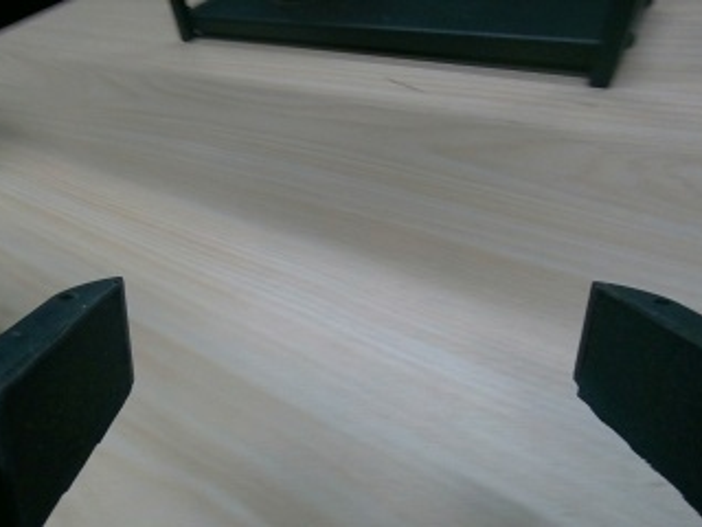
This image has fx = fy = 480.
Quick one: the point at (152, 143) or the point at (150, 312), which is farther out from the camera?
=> point at (152, 143)
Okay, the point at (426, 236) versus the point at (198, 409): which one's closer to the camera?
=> point at (198, 409)
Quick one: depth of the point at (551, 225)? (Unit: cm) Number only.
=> 17.9
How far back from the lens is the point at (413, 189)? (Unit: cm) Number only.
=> 20.2
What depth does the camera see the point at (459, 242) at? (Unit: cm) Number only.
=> 17.8
